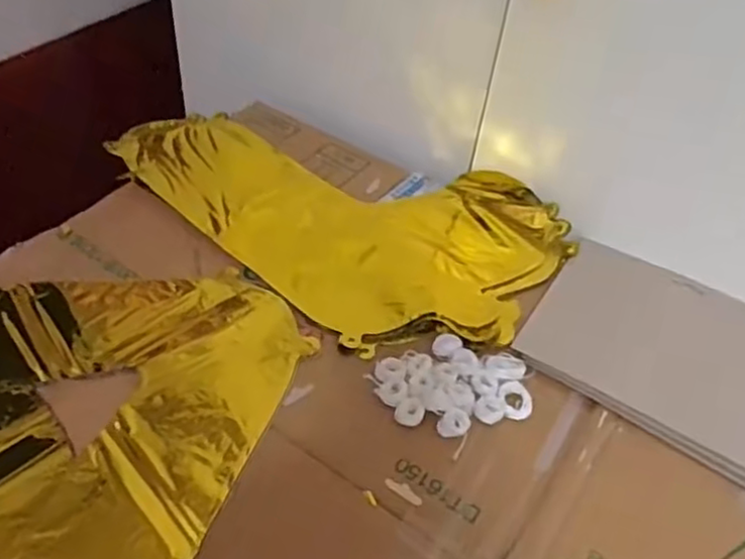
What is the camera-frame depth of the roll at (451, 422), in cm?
50.3
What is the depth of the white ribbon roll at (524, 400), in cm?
51.8
